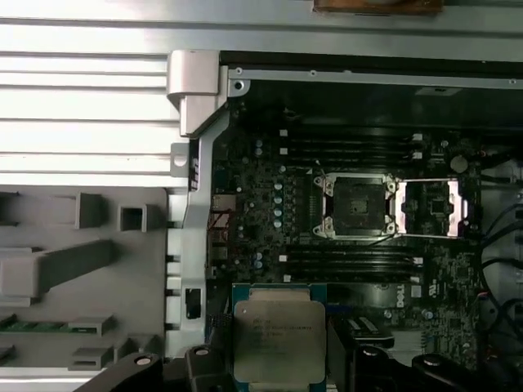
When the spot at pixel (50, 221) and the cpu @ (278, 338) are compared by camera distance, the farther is the spot at pixel (50, 221).
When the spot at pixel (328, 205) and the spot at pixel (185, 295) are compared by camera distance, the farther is the spot at pixel (328, 205).
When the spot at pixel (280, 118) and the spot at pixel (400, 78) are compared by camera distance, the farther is the spot at pixel (280, 118).
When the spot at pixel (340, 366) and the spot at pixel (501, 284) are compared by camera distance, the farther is the spot at pixel (501, 284).
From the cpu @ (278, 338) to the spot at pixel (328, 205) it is nine inches.
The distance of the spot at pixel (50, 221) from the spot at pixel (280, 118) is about eleven inches.
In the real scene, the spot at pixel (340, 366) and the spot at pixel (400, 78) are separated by seven inches, point to point.
